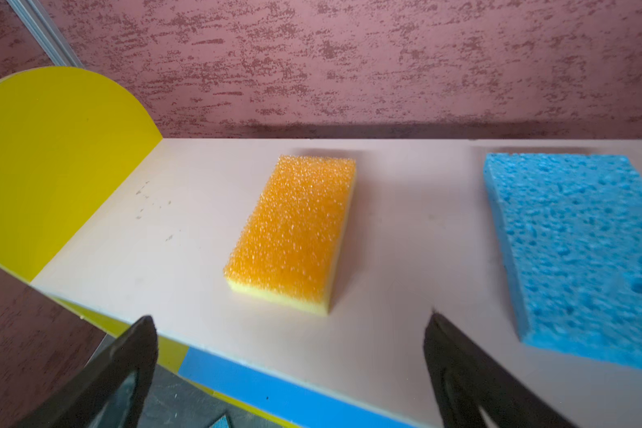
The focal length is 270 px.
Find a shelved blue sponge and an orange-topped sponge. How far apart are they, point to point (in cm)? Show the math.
Shelved blue sponge: at (585, 248), depth ≈ 14.5 cm
Orange-topped sponge: at (293, 231), depth ≈ 19.2 cm
Gap in the image plane ≈ 15.3 cm
Depth gap = 19.2 - 14.5 = 4.7 cm
Straight-line distance = √(gap in the image plane² + depth gap²) = √(15.3² + 4.7²) = 16.0 cm
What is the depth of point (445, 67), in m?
0.360
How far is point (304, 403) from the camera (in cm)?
35.7
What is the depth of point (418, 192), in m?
0.216
